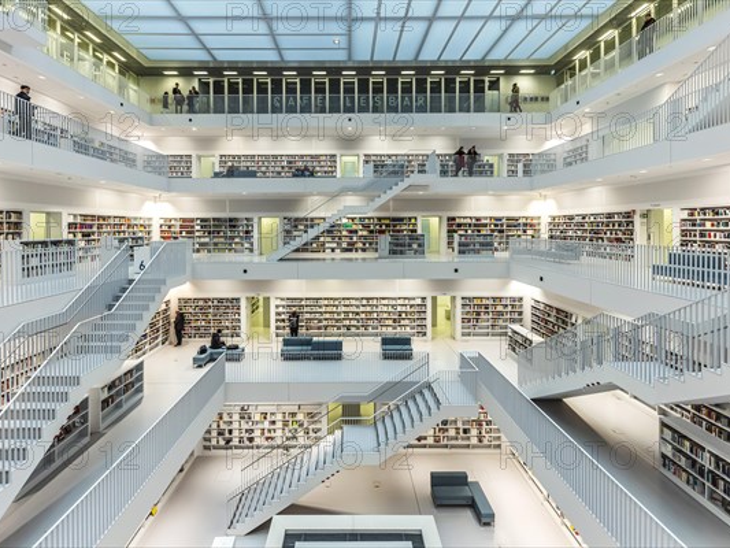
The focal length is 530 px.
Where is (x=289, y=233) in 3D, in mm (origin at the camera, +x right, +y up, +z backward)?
(-2690, 1441, -18773)

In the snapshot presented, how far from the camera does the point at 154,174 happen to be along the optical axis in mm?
15988

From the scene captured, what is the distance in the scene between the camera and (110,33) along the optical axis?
51.4 feet

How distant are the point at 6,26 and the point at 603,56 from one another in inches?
565

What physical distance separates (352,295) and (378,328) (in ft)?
4.71

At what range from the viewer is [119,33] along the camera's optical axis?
15.7 metres

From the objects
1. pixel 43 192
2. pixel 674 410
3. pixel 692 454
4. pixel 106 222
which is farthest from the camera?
pixel 106 222

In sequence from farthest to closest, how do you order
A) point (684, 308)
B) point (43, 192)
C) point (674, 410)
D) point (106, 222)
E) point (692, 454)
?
point (106, 222)
point (43, 192)
point (674, 410)
point (692, 454)
point (684, 308)

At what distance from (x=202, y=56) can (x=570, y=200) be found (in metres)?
13.2

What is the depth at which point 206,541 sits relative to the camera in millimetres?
10783

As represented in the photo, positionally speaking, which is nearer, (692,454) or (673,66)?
(692,454)

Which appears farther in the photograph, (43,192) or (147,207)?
(147,207)

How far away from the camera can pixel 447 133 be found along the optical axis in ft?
62.3

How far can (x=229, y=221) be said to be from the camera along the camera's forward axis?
1858 centimetres

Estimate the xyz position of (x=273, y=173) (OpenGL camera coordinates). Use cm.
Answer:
(-335, 367, -1919)

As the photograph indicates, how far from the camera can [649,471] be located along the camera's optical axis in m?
9.23

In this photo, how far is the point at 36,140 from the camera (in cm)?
994

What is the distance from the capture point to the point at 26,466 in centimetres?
646

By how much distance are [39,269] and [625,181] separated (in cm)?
1318

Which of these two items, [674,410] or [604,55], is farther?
[604,55]

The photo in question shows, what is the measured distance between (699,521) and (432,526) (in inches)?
189

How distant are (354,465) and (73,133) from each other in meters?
9.49

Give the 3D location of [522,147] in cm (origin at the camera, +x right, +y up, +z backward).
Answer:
(581, 468, -1951)
